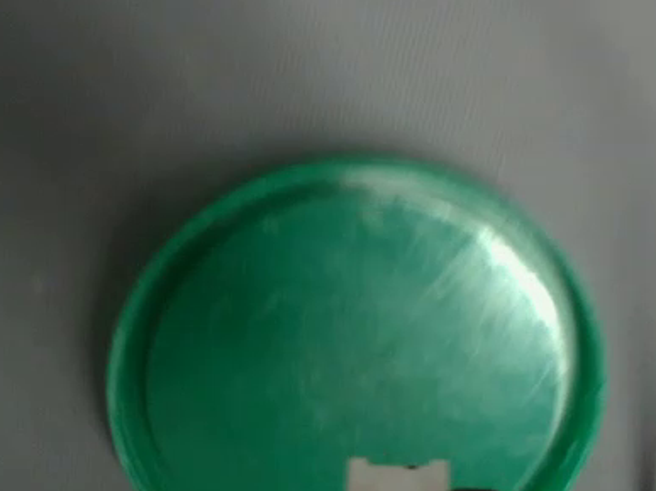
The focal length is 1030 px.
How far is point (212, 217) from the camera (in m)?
0.170
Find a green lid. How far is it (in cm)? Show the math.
Pixel: (358, 305)
Opposite edges: (108, 405), (592, 316)
Size in pixels = √((592 − 108)² + (405 − 316)²) = 492 px
Physical size ≈ 8.5 cm
Distance from the camera = focal length × physical size ÷ size in pixels = 1030 × 8.5 ÷ 492 = 17.8 cm
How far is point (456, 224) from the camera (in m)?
0.173
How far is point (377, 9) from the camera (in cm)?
16.3
